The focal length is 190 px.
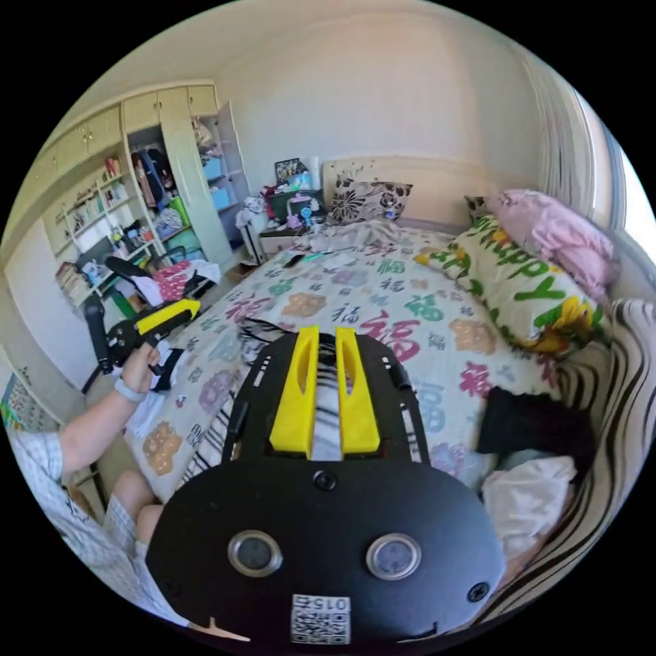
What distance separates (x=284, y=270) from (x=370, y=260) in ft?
1.793

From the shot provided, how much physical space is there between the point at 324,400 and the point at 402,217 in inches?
67.61

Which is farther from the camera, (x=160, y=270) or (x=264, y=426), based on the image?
(x=160, y=270)

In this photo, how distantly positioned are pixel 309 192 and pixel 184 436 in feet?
7.021

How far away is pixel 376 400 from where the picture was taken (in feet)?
0.241

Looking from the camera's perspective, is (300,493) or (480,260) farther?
(480,260)

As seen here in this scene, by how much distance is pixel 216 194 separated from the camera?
6.712 ft

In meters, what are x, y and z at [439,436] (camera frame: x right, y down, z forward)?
(0.279, 0.254, 0.382)

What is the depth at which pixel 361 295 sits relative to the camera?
0.852 metres

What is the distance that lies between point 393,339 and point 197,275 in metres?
1.279

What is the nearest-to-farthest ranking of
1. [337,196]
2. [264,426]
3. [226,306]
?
[264,426] < [226,306] < [337,196]

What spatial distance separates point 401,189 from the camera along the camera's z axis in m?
1.284

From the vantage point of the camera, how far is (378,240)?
4.045 ft

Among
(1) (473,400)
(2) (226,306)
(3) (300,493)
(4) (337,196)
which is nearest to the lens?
(3) (300,493)

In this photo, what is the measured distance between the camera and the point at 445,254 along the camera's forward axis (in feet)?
3.216

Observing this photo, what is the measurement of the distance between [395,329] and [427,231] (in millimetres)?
1298

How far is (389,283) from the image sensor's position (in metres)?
0.904

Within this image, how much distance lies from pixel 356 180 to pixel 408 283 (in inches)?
52.96

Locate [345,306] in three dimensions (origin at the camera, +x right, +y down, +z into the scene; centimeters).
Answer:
(8.5, -11.3, 80.5)

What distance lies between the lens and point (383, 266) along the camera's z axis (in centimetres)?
105.4

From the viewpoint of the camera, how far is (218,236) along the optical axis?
2241mm

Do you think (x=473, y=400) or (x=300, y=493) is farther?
(x=473, y=400)

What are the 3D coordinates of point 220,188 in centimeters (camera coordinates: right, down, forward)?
(-155.6, -212.7, 210.4)
